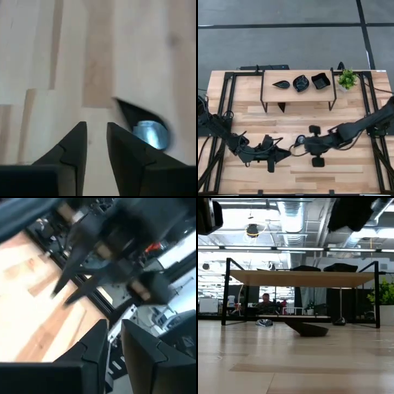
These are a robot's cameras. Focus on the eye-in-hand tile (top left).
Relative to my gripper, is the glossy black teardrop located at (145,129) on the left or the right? right
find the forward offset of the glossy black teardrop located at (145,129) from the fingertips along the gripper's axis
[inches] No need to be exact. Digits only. 5
